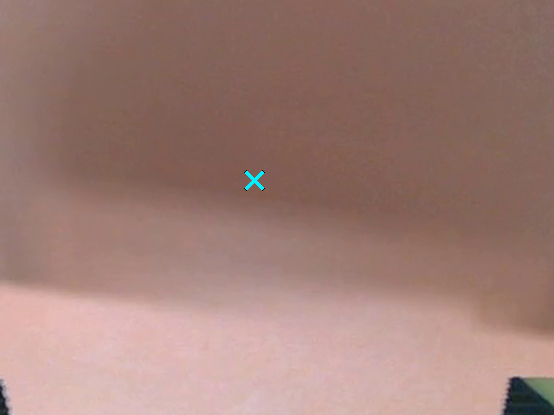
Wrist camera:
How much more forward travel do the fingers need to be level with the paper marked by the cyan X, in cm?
Still 2.4 cm.
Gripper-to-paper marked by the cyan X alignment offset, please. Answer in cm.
The move is 0.0 cm left and 2.6 cm up.
